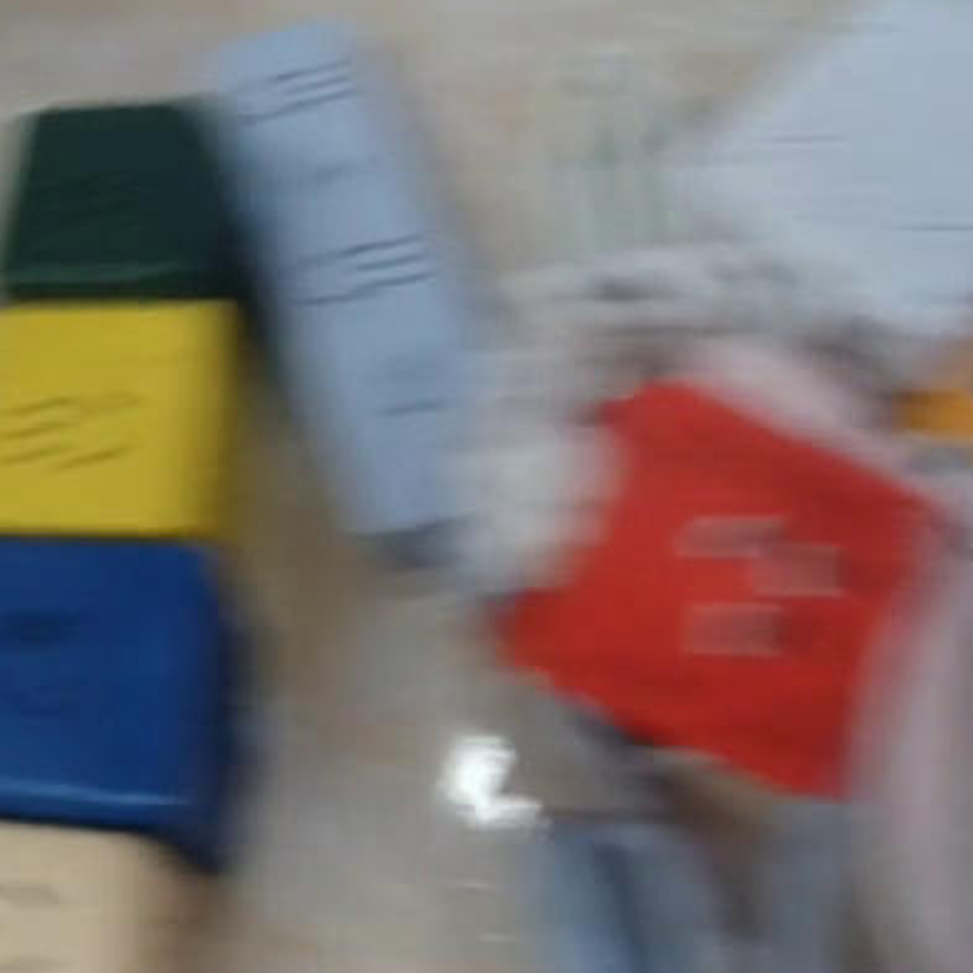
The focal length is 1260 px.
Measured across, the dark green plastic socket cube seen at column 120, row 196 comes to 53 millimeters.
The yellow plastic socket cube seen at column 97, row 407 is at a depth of 276 millimeters.
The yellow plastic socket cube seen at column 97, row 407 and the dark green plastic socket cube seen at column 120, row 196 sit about 54 millimeters from each other.
